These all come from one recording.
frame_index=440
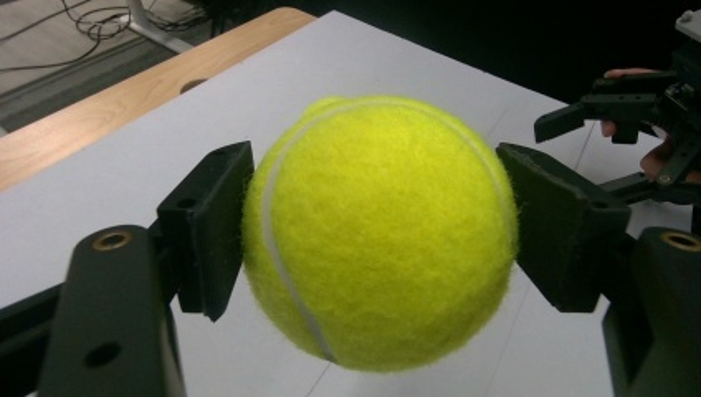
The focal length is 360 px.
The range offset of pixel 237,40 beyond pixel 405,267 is 445 millimeters.
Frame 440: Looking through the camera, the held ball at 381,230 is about 76 millimeters away.
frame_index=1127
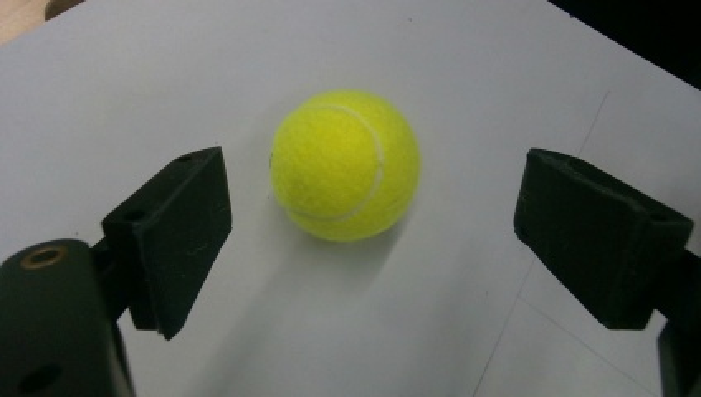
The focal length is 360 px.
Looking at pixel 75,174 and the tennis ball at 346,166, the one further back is pixel 75,174.
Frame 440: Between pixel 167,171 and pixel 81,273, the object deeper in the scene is pixel 167,171.
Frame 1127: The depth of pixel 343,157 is 131 millimeters.
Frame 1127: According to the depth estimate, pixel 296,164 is 136 millimeters from the camera.
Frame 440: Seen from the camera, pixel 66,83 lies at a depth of 1492 millimeters.
